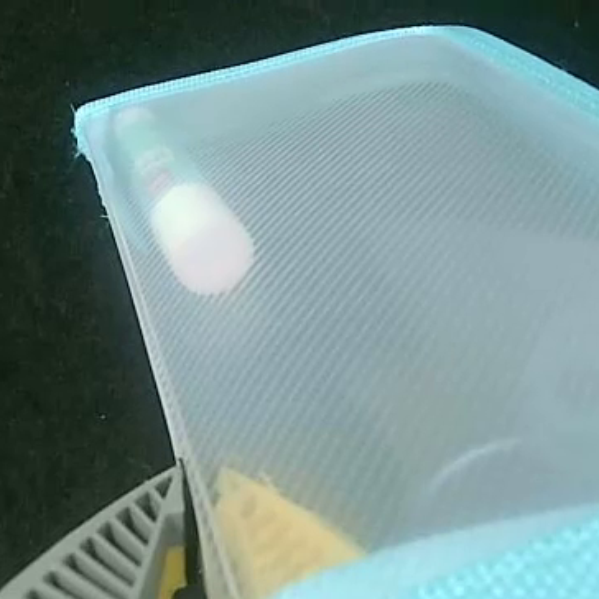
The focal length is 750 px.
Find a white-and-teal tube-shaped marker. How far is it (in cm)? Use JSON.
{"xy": [206, 246], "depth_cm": 21.5}
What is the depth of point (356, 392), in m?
0.193
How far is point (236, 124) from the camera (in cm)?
22.5
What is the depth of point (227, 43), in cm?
22.4
